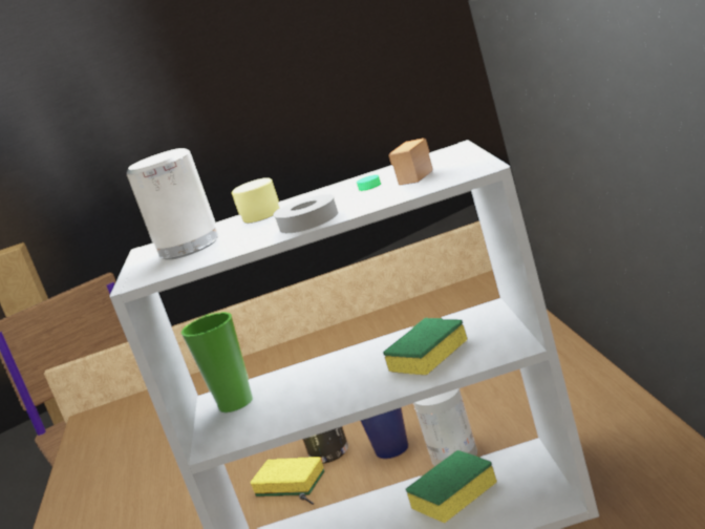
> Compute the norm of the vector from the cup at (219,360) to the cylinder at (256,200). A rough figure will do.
I'd say 20 cm.
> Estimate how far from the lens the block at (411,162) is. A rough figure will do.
Somewhere near 101 cm.
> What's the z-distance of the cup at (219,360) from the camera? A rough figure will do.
The camera is 110 cm from the cup at (219,360).
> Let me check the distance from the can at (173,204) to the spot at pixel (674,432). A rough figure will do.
They're about 71 cm apart.
